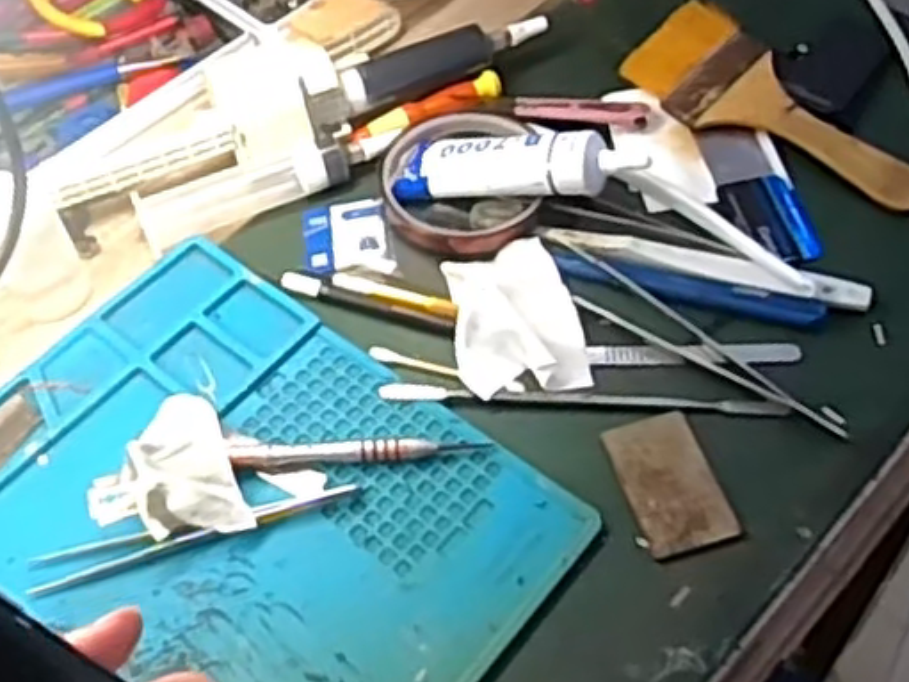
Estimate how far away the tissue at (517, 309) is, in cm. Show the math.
Edge pixels: (520, 239), (548, 391)
Actual size ≈ 7.0 cm
Size in pixels = sqrt((548 - 520)^2 + (391 - 239)^2) = 155 px
Focal length ≈ 1110 px
Depth = focal length * actual size / size in pixels = 1110 * 7.0 / 155 = 50.1 cm
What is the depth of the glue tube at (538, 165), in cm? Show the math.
Edge pixels: (401, 170), (651, 163)
Actual size ≈ 12.0 cm
Size in pixels = sqrt((651 - 401)^2 + (170 - 163)^2) = 250 px
Depth = focal length * actual size / size in pixels = 1110 * 12.0 / 250 = 53.3 cm
